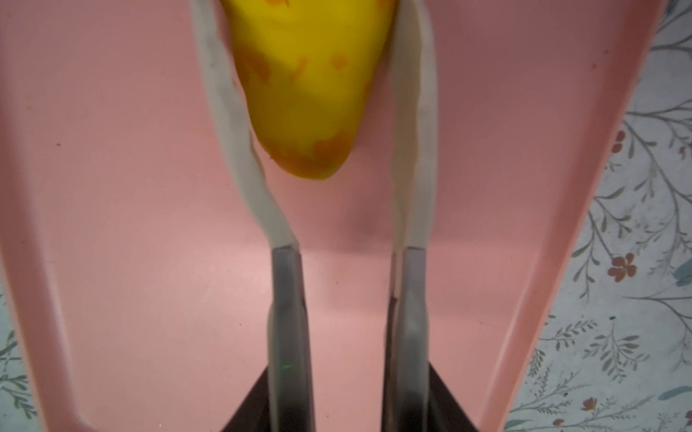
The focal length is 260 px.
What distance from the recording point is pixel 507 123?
0.12 m

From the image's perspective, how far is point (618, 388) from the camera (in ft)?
0.59

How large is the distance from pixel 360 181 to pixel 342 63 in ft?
0.18

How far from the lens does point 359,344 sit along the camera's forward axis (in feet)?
0.50

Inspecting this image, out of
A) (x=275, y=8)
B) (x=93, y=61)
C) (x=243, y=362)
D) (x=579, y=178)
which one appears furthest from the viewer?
(x=243, y=362)

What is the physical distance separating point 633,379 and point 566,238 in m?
0.14

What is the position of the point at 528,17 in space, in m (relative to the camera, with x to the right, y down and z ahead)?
(0.079, -0.081, 0.108)

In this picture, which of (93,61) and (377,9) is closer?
(377,9)

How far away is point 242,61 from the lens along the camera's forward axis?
8.2 centimetres

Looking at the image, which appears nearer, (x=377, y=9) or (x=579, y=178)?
(x=377, y=9)

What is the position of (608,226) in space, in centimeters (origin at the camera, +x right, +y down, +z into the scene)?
(15.2, 0.5, 14.4)

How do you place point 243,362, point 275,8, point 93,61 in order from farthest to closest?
point 243,362 → point 93,61 → point 275,8

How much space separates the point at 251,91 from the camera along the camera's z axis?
0.09 m

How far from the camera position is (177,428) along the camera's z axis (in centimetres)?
16.2

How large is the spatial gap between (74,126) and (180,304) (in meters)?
0.09

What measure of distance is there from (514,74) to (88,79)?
0.18 meters

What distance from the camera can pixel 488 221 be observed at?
13.4cm

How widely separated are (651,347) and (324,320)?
0.23 metres

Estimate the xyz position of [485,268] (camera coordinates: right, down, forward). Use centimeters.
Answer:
(7.9, 2.8, 14.2)

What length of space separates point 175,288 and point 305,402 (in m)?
0.11

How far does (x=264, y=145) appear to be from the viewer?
0.10 m

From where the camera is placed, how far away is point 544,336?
16.3 centimetres

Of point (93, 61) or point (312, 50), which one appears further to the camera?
point (93, 61)
